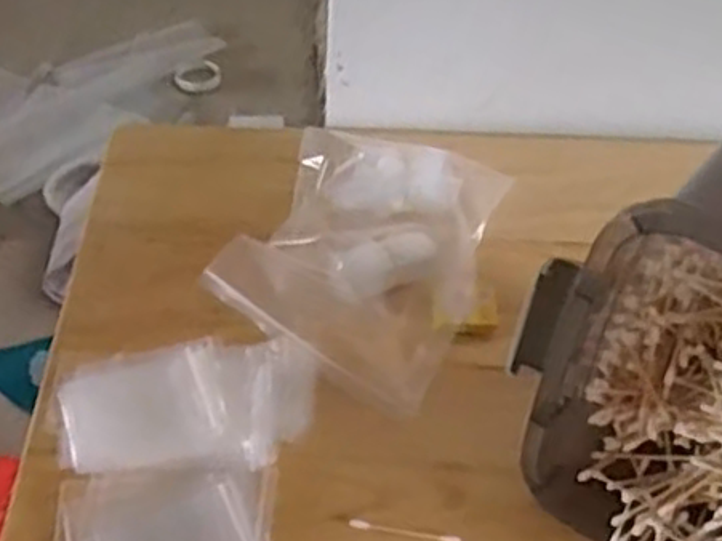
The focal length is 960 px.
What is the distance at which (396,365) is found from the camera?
696 mm

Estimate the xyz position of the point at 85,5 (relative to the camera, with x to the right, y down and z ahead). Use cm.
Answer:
(-58.0, -55.4, 205.6)

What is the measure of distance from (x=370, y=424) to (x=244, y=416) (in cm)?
9.1

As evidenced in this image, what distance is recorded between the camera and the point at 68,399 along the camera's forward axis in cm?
64.8

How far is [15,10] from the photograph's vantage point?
2.016m

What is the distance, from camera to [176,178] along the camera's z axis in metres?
0.804

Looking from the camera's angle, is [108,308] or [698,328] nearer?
[698,328]

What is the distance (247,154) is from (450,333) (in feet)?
0.837

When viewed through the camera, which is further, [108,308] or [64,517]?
[108,308]

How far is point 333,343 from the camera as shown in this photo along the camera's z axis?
27.58 inches

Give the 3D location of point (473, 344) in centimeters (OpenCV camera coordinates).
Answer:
(8.4, 5.6, 71.2)

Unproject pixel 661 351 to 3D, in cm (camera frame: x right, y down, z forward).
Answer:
(18.8, 5.1, 59.7)

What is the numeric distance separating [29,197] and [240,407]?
103.4 cm

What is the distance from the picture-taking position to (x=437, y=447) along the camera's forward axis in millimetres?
653

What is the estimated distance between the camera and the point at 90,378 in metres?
0.654

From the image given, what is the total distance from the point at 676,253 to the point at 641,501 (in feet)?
0.540

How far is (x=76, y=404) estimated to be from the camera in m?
0.645

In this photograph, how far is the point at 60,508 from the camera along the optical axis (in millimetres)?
604

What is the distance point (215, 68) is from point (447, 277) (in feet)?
3.806

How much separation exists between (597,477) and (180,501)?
270 mm
